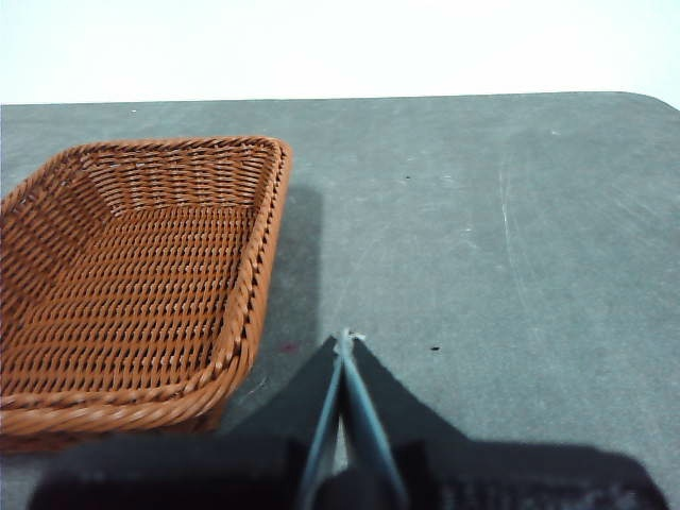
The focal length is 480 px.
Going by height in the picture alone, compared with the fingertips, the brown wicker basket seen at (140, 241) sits higher.
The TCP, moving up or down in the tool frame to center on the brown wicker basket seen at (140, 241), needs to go 2.0 inches down.
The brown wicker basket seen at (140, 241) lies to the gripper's left.
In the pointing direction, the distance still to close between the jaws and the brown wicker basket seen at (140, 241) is 9.0 inches.
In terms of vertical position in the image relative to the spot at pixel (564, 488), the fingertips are further up.
